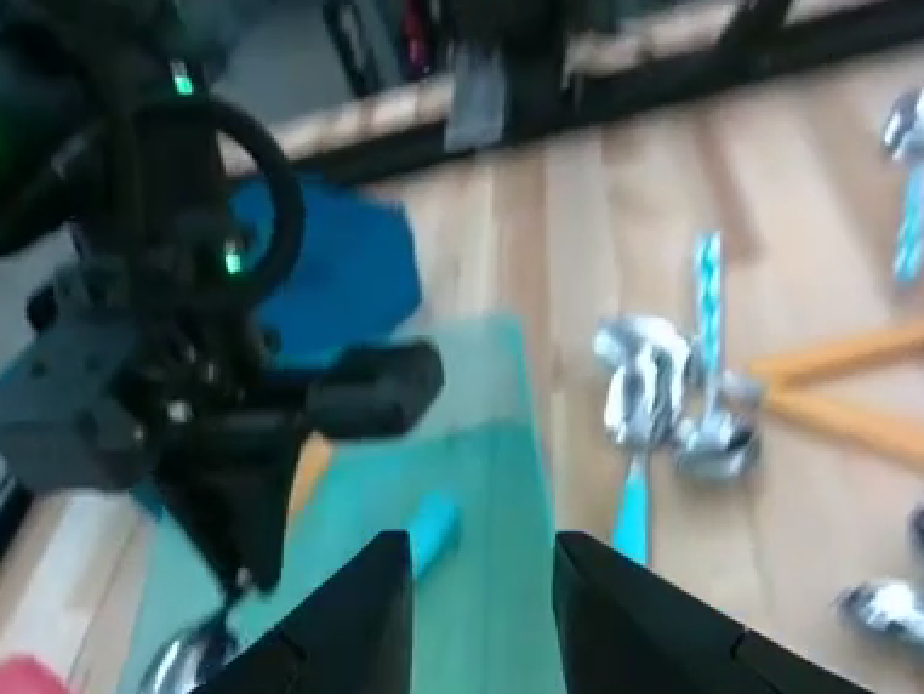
Prompt: Side offset from my fingertips to the spoon at pixel [721, 445]?
Response: 137 mm right.

Prompt: Determine if the end effector, advanced 200 mm along its pointing direction, would still be short of the spoon at pixel [721, 445].
Response: Yep.

